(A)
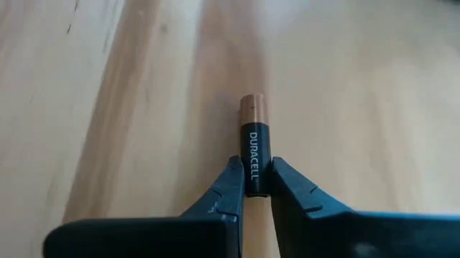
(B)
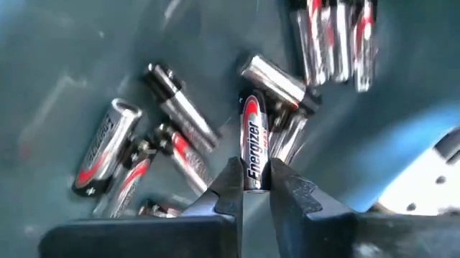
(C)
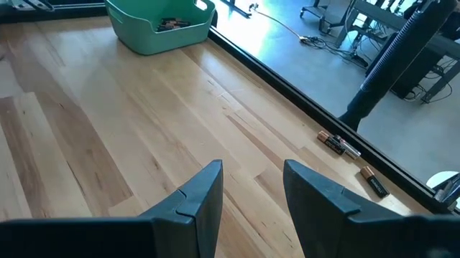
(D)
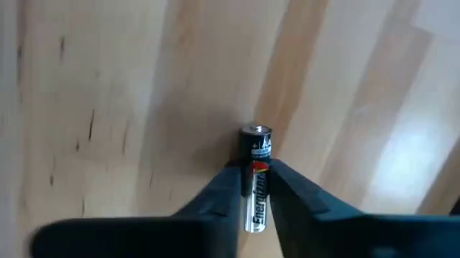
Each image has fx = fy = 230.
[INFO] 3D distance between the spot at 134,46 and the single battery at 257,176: 7 centimetres
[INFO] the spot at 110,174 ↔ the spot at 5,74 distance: 5 centimetres
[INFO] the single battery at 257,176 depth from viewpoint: 10 centimetres
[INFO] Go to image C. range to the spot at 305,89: 218 centimetres
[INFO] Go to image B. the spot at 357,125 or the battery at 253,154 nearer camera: the battery at 253,154
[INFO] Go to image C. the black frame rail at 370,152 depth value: 38 centimetres
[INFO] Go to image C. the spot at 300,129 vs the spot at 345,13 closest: the spot at 300,129
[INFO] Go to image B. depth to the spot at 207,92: 12 centimetres
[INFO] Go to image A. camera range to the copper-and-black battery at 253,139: 10 centimetres
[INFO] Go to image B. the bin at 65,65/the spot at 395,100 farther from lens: the spot at 395,100
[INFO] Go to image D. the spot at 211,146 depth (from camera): 10 centimetres
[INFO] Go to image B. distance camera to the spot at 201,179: 13 centimetres
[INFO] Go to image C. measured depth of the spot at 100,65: 41 centimetres
